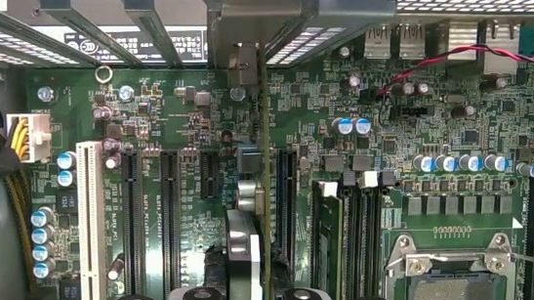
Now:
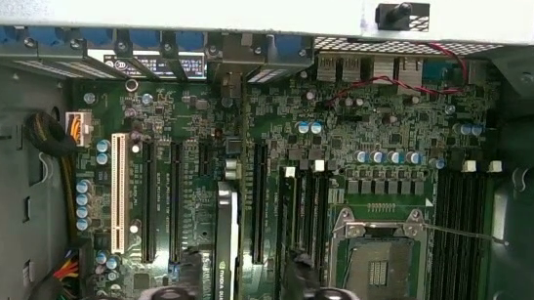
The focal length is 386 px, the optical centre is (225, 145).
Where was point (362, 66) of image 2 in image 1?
[427, 37]
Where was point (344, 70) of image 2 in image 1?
[401, 44]
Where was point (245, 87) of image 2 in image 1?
[263, 69]
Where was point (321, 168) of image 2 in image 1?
[373, 183]
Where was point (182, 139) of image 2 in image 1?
[176, 147]
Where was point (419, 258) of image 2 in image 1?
[505, 299]
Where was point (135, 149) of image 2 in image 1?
[110, 163]
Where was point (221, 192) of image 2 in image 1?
[235, 231]
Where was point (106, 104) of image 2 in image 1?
[70, 101]
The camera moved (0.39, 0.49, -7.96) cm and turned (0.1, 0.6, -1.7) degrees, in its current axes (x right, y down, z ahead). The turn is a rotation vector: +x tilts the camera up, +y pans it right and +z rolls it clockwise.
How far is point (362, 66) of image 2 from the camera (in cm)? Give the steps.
Same point in image 1: (427, 37)
Lens distortion: small
Corrected for the turn = (427, 37) rotated by (-0.1, -0.6, 1.7) degrees = (425, 44)
Disparity in x = 425 - 362 = 63 px
Pixels from centre = 425 - 225 = 200 px
Depth = (focal length · move right - pixels from centre · move ahead) / disparity = (386 · 0.39 - 200 · (-7.96)) / 63 = (150.54 - (-1592)) / 63 = 1742.54 / 63 = 27.7 cm
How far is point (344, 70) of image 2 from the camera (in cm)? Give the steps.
Same point in image 1: (401, 44)
Lens distortion: small
Corrected for the turn = (401, 44) rotated by (-0.1, -0.6, 1.7) degrees = (399, 50)
Disparity in x = 399 - 344 = 55 px
Pixels from centre = 399 - 225 = 174 px
Depth = (focal length · move right - pixels from centre · move ahead) / disparity = (386 · 0.39 - 174 · (-7.96)) / 55 = (150.54 - (-1385.04)) / 55 = 1535.58 / 55 = 27.9 cm
